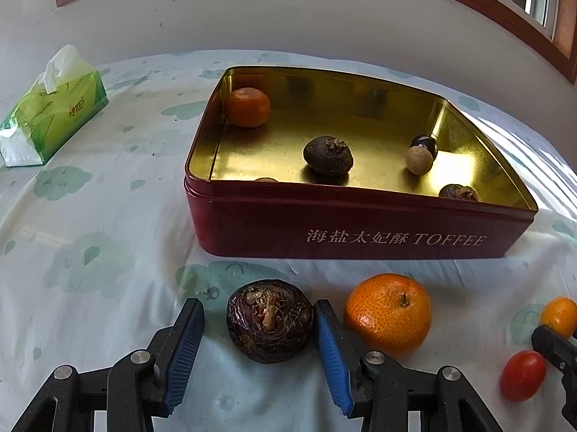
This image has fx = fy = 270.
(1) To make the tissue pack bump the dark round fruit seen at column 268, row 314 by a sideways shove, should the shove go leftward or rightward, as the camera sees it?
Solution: rightward
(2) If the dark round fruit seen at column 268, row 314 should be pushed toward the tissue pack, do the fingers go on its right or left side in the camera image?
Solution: right
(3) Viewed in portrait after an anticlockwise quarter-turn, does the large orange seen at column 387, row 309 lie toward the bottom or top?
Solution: top
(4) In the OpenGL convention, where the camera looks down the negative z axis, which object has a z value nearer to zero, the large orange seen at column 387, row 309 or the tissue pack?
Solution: the large orange
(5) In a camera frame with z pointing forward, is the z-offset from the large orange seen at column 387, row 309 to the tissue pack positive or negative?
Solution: positive
